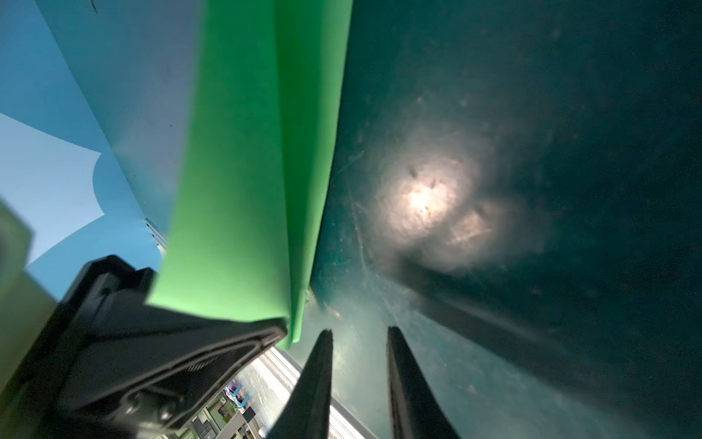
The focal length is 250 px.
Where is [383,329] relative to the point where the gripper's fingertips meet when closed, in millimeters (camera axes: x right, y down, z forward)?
(17, 9, 30)

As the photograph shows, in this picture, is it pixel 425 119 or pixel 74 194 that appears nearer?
pixel 425 119

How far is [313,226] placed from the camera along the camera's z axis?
12.1 cm

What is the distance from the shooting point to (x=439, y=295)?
9.2cm

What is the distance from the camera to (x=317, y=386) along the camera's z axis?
6.7cm

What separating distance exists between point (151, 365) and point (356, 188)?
0.108 meters

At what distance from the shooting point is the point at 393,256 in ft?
0.326

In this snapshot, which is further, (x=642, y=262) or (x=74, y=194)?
(x=74, y=194)

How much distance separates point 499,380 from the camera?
0.089 metres

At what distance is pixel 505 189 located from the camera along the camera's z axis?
63 millimetres

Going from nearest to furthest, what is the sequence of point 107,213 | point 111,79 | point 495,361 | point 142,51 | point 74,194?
1. point 495,361
2. point 142,51
3. point 111,79
4. point 74,194
5. point 107,213

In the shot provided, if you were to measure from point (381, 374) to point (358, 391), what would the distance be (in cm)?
4.7

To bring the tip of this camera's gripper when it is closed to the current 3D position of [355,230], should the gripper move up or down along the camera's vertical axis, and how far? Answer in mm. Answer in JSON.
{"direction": "up", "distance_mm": 40}

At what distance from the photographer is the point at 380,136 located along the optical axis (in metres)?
0.081

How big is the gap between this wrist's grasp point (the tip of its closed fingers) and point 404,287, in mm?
30

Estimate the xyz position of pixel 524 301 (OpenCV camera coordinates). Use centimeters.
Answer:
(5.1, 2.7, 7.2)

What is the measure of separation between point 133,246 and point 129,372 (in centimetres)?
69.4

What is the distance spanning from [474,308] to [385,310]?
0.144 ft

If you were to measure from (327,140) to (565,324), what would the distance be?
0.299ft

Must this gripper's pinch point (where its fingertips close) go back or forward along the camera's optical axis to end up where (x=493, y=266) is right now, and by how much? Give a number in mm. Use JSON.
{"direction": "back", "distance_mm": 21}

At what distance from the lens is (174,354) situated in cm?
10.4

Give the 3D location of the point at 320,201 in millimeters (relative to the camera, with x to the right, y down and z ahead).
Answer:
(-14, -2, 113)

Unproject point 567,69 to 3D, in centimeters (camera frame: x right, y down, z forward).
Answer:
(4.2, -2.5, 4.8)

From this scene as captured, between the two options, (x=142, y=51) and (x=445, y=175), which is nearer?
(x=445, y=175)

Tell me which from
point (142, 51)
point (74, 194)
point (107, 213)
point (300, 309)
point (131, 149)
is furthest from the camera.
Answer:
point (107, 213)

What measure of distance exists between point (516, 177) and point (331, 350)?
78mm

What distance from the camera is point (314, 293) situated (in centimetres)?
15.9
